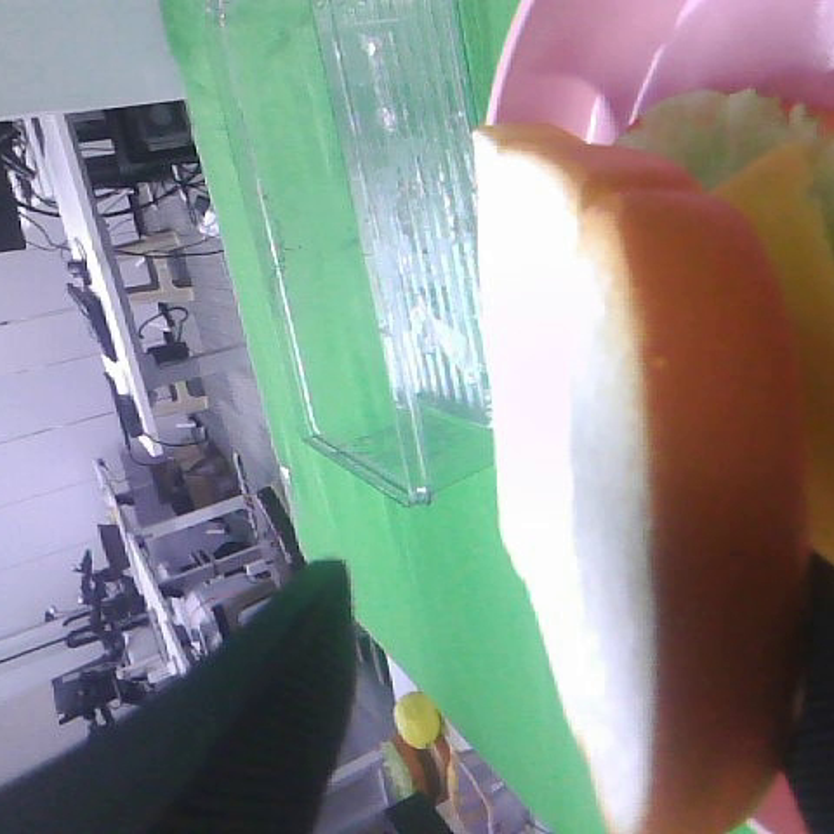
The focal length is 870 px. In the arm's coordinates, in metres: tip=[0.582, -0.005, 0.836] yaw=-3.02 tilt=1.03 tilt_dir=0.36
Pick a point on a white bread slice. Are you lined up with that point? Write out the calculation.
White bread slice: at (642, 339)
Spot straight below the gripper: (815, 479)
Gap right in the picture ≈ 0.005 m (as if seen from straight overhead; perspective puts the point's pixel left of the landing spot)
Gap up in the picture ≈ 0.043 m
Picture right, in the arm's axes = (cos(yaw), sin(yaw)) = (cos(-3.02), sin(-3.02)) = (-0.993, -0.121)
Picture up, in the arm's axes = (-sin(yaw), cos(yaw)) = (0.121, -0.993)
Move = gap right × picture right + gap up × picture up = 0.005 × (-0.993, -0.121) + 0.043 × (0.121, -0.993) = (0.000, -0.043) m
New position = tip + move = (0.582, -0.005) + (0.000, -0.043) = (0.582, -0.048) m
Distance to move = √(0.000² + (-0.043)²) = 0.043 m
Lined up (within 0.02 m)? 0.043 ≥ 0.02, so no
